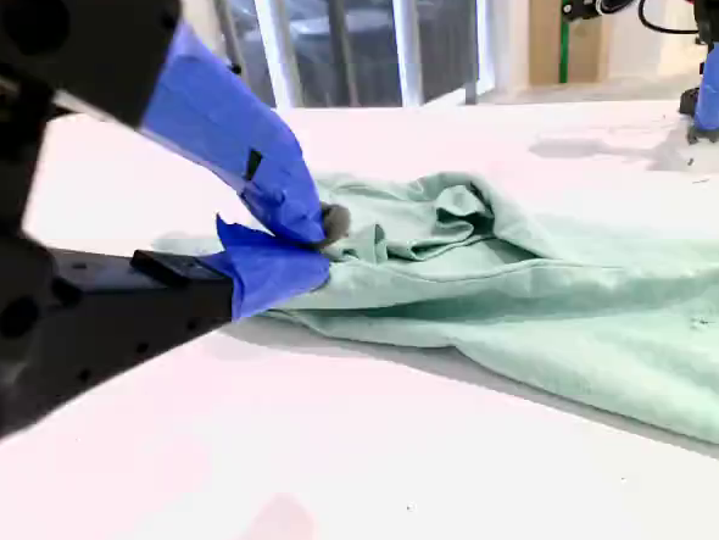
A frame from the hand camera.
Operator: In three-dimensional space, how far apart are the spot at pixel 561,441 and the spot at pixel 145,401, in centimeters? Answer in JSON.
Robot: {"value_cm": 14.4}
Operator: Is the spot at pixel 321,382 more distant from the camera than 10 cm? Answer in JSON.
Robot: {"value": true}
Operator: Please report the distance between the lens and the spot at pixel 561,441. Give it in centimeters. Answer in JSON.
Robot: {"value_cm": 15.1}
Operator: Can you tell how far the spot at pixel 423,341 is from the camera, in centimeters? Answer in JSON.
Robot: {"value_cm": 19.6}
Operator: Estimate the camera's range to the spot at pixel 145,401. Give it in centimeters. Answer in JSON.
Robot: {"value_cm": 19.8}
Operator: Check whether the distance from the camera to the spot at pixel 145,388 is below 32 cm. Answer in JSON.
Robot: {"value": true}
